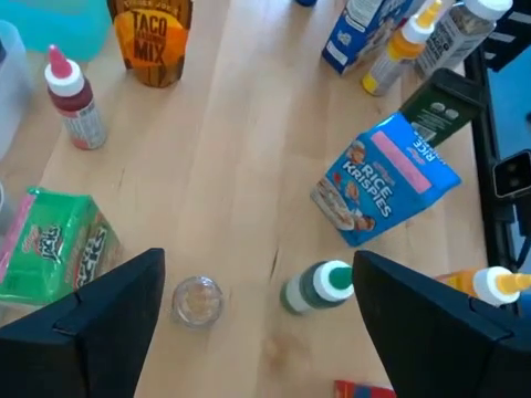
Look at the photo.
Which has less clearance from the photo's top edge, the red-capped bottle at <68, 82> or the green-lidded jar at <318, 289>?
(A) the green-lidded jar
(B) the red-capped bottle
B
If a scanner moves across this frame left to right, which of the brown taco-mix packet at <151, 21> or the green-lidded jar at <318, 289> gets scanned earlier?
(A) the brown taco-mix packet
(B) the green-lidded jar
A
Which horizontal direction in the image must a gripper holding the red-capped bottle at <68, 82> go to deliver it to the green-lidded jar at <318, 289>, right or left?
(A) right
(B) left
A
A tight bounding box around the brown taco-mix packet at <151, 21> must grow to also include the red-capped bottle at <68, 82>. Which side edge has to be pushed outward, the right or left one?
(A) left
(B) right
A
